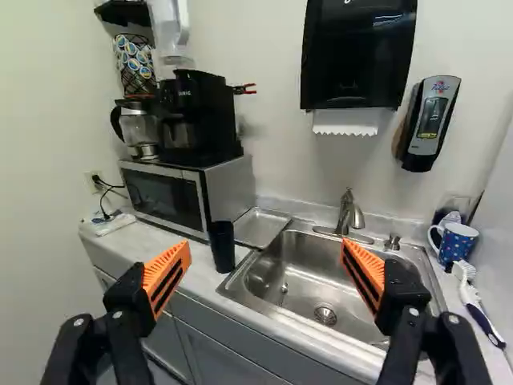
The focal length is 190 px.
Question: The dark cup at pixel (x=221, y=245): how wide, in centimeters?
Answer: Approximately 7.0 cm.

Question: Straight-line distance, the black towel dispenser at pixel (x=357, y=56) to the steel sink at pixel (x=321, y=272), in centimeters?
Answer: Approximately 76.3 cm.

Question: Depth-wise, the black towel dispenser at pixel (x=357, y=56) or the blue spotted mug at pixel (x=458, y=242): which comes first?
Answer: The black towel dispenser.

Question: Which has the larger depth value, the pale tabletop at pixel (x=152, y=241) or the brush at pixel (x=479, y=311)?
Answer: The pale tabletop.

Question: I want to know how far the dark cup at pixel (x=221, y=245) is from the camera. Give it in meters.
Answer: Approximately 0.574 m.

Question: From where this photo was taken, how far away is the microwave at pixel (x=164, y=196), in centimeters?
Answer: Approximately 75.1 cm.

